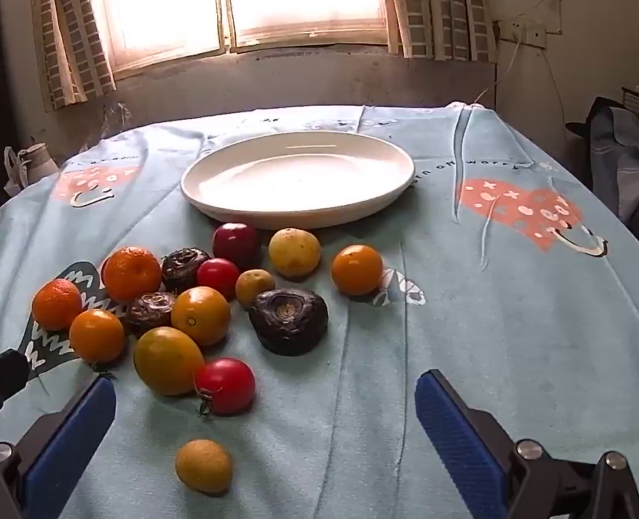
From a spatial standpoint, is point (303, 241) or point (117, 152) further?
point (117, 152)

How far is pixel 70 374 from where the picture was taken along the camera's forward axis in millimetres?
193

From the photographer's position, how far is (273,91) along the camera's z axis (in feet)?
3.822

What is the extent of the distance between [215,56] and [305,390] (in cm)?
125.0

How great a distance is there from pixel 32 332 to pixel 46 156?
1029 millimetres

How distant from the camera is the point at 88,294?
0.269m

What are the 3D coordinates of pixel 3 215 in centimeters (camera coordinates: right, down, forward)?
(-49.6, -7.8, 40.8)

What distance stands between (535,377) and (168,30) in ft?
4.813

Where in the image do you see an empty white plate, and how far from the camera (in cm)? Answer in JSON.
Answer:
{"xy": [298, 179], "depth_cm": 41.9}

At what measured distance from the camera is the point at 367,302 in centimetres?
24.5

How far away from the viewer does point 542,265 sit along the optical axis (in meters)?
0.257

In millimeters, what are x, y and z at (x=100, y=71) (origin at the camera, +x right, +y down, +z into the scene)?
(-771, -710, 1016)

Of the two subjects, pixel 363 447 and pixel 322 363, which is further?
pixel 322 363

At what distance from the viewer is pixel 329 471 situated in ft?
0.481

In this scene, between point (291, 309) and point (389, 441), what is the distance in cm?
10.0

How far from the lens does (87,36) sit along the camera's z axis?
3.054 feet

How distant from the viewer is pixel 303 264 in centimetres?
26.4

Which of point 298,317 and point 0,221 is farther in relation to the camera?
point 0,221
